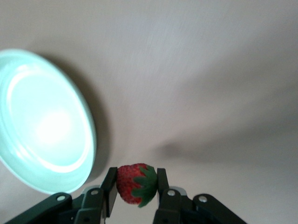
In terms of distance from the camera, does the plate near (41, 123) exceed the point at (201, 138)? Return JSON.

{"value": true}

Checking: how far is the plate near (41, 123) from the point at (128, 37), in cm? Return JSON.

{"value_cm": 17.2}

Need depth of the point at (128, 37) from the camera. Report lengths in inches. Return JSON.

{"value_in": 7.3}

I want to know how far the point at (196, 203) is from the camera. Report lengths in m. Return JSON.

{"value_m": 0.105}

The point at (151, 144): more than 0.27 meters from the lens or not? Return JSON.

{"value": false}

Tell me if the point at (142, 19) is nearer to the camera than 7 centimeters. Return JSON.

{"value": false}

